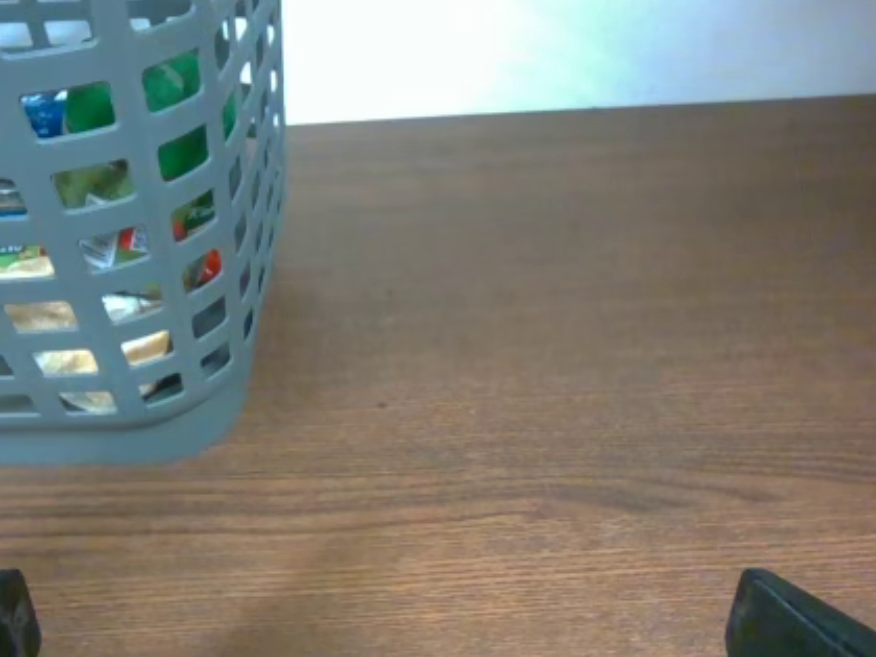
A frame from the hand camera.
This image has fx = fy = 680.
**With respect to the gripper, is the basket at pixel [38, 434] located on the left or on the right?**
Left.

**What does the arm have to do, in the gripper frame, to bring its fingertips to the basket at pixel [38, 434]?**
Left by 6.1 inches, down by 3.3 inches and forward by 7.2 inches.

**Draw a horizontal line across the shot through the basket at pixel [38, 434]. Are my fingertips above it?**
No.

